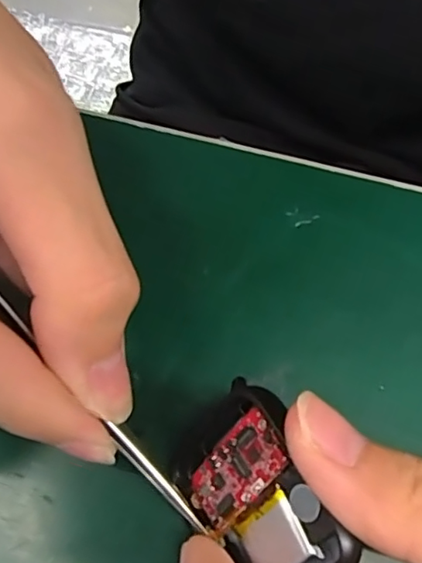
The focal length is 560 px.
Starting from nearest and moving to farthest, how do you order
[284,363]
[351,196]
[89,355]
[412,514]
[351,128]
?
[412,514] < [89,355] < [284,363] < [351,196] < [351,128]

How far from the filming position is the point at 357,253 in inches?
6.58

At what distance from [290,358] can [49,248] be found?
0.073 metres

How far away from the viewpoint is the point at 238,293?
0.524 ft

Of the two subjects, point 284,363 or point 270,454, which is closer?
point 270,454

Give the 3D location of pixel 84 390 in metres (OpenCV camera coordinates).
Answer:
(-0.026, 0.023, 0.118)

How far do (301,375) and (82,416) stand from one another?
0.199 feet

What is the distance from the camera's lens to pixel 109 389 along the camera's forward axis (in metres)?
0.122

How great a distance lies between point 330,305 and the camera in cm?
15.9

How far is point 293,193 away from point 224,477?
89mm

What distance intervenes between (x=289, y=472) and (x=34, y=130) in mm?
85

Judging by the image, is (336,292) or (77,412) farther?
(336,292)

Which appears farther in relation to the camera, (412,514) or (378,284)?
(378,284)

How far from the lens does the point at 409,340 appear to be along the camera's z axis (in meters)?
0.154

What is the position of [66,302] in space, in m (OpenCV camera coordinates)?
(-0.028, 0.004, 0.111)

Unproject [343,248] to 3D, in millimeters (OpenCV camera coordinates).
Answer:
(40, -10, 168)

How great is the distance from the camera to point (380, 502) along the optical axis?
9.7cm

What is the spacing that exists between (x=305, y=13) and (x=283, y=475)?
0.925ft

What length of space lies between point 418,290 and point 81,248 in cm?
9.9

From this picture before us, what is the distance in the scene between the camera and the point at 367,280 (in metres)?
0.163

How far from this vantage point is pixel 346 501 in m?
0.099

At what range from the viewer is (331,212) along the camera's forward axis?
0.564 ft

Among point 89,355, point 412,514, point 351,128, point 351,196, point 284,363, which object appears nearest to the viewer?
point 412,514
